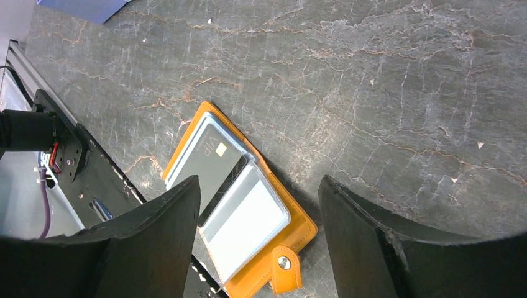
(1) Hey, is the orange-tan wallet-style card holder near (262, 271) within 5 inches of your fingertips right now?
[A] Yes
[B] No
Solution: A
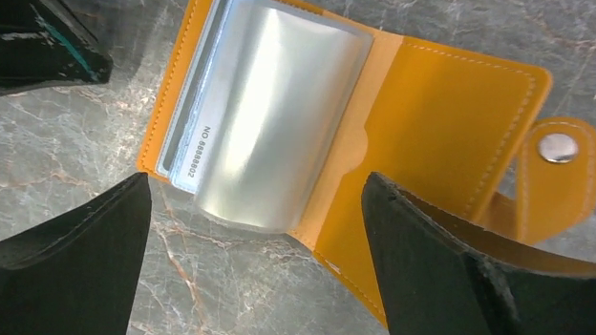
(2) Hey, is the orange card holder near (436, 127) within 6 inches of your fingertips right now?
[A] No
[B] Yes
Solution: B
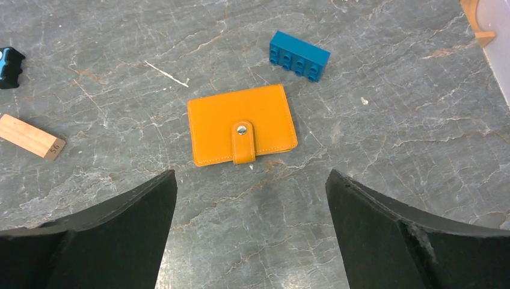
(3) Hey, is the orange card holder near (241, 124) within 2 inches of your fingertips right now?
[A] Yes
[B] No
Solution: B
